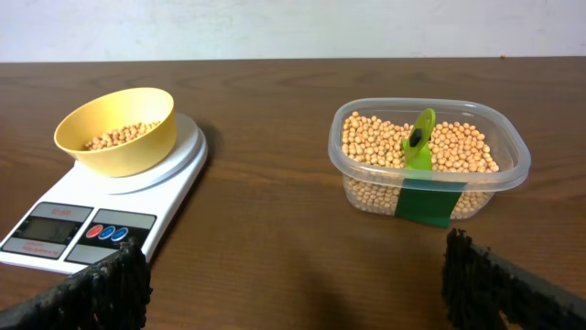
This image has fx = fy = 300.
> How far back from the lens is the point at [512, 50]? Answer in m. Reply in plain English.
That's 0.521m.
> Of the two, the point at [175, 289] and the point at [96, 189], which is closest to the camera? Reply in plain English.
The point at [175, 289] is the nearer one.
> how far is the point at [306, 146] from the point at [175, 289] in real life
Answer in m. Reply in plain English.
The distance is about 0.214m.
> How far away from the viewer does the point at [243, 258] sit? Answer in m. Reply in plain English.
Roughly 0.261m from the viewpoint.
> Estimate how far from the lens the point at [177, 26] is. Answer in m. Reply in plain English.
It's roughly 0.587m from the lens.
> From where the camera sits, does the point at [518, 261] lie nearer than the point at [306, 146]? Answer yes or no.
Yes.
